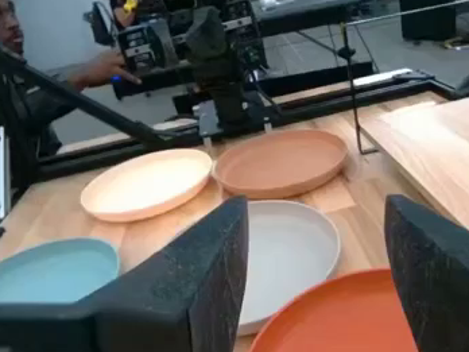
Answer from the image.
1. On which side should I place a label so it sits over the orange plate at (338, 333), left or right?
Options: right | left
right
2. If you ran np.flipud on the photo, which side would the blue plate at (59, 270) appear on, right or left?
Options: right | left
left
